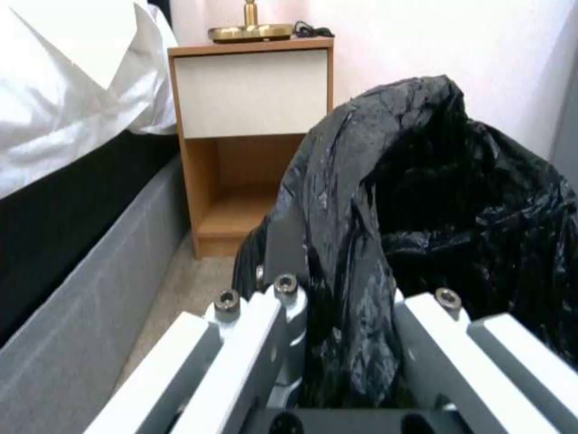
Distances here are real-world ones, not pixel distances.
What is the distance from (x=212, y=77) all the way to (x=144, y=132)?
197 millimetres

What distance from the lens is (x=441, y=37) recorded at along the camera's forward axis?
96.0 centimetres

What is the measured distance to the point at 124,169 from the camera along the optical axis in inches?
26.60

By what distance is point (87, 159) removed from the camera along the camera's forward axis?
54.8cm

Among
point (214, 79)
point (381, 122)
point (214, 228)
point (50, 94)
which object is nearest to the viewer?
point (381, 122)

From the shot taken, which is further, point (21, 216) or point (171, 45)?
point (171, 45)

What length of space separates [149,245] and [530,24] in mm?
1253

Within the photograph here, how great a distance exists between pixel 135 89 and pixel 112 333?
0.351 meters

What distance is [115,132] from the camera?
534mm

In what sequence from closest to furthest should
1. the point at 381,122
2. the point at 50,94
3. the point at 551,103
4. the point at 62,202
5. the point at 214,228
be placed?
the point at 381,122
the point at 50,94
the point at 62,202
the point at 214,228
the point at 551,103

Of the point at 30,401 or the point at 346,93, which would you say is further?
the point at 346,93

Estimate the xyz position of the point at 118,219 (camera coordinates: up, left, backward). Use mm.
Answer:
(-3, 375, -647)

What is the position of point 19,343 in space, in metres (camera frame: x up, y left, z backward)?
(-0.130, 0.366, -0.398)

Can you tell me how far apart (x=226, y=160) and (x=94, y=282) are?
0.635m

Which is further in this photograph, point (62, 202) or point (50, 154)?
point (62, 202)

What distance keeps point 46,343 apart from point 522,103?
138.1 cm

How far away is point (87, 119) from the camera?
0.451 metres

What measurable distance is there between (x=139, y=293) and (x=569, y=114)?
1379 millimetres

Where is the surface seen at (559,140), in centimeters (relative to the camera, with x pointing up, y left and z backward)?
(20.0, -95.0, -101.9)

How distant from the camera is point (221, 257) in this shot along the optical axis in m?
0.877

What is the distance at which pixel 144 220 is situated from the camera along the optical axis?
2.286 ft

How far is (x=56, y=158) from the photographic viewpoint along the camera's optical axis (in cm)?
41.0

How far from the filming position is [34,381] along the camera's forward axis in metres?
0.394
